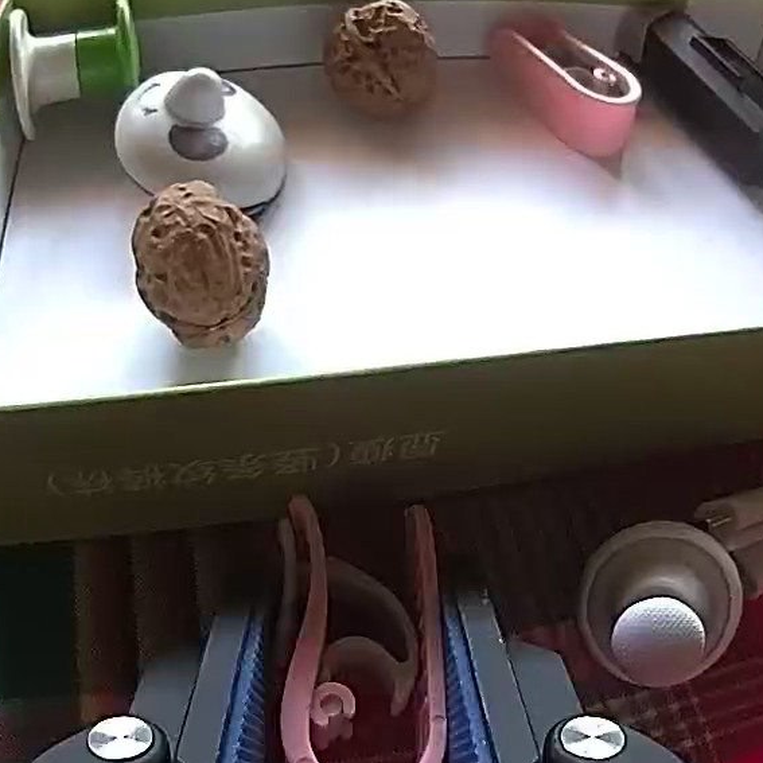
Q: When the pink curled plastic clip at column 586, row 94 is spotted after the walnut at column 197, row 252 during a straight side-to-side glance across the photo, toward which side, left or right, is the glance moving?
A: right
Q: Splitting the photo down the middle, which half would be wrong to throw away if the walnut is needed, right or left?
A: left
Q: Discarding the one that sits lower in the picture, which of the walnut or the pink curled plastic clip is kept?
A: the pink curled plastic clip
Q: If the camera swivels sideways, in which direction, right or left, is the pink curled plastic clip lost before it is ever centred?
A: left
